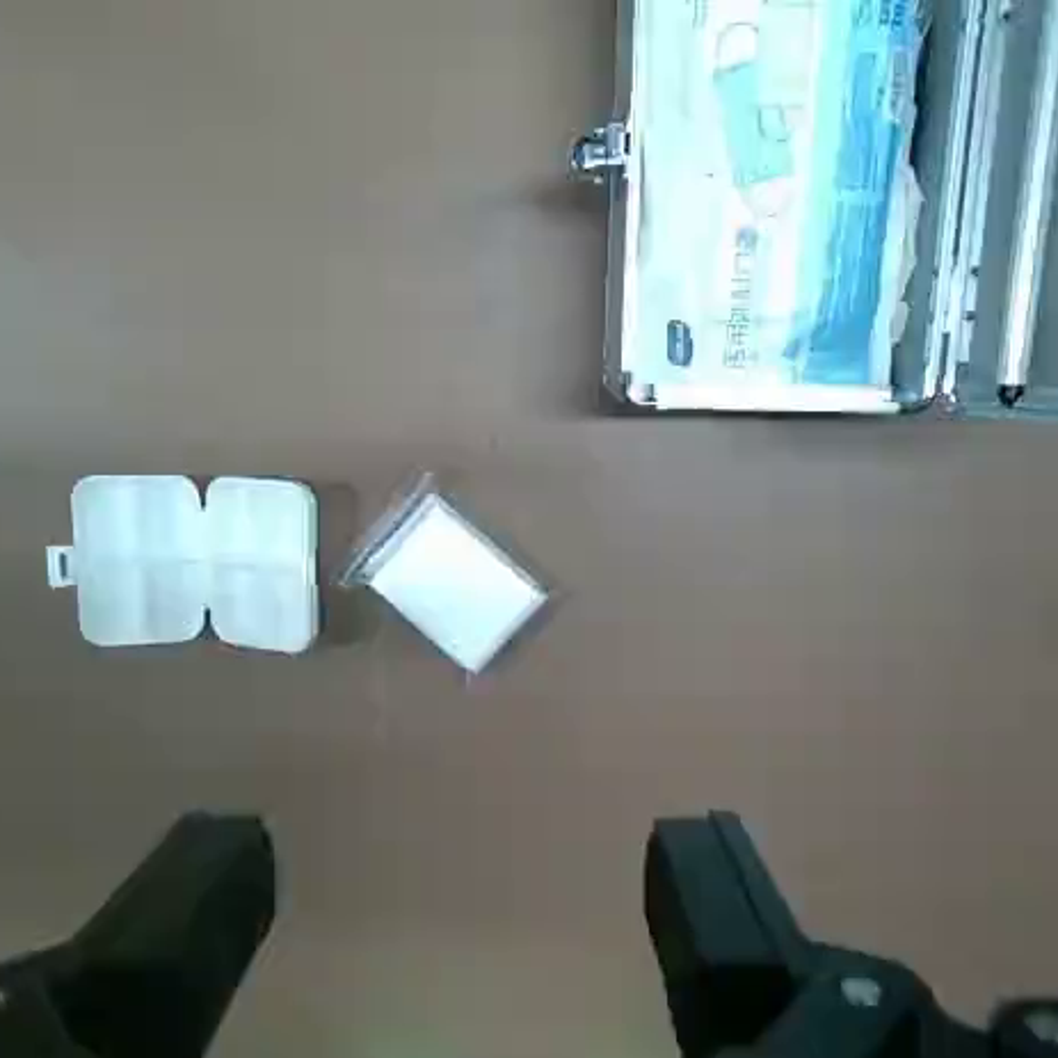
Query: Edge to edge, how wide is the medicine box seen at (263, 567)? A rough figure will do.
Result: 4 inches
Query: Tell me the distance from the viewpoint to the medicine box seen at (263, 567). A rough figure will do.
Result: 22 inches
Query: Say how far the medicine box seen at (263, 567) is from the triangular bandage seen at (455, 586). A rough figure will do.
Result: 5 inches
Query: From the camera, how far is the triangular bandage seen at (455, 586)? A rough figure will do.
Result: 22 inches
